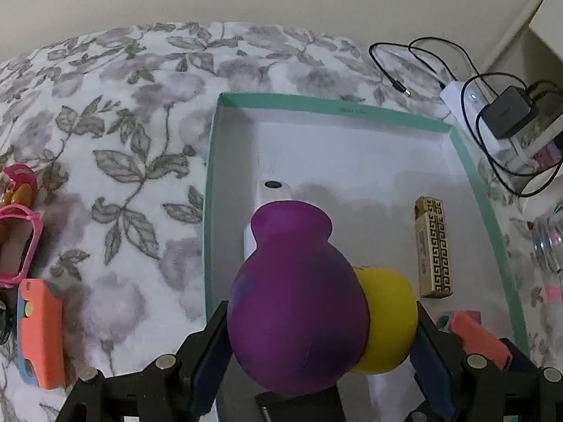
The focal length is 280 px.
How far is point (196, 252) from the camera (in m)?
0.17
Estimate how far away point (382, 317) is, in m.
0.10
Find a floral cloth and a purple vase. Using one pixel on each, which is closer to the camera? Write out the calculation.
Floral cloth: at (108, 114), depth ≈ 18.8 cm
Purple vase: at (297, 311), depth ≈ 7.6 cm
Depths: 7.6 < 18.8
Closer to the camera: purple vase
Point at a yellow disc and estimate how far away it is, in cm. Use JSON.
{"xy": [389, 295], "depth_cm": 9.9}
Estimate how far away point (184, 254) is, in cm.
16.7
